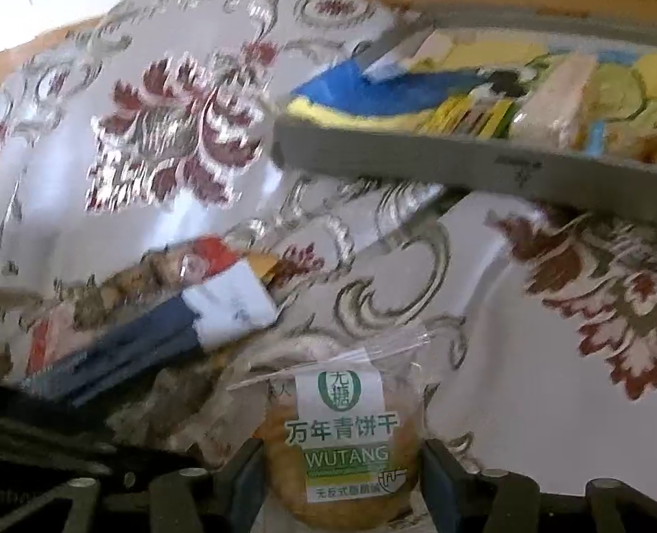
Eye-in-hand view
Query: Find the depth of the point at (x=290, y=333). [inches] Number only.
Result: 9.4
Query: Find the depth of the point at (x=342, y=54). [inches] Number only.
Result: 15.9
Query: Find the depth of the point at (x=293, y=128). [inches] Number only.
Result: 12.6
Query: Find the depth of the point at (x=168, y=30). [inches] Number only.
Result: 16.8
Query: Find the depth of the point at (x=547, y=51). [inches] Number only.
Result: 15.7
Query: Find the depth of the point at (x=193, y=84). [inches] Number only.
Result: 15.6
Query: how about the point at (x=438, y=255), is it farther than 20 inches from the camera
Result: no
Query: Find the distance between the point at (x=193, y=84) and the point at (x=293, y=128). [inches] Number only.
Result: 5.3
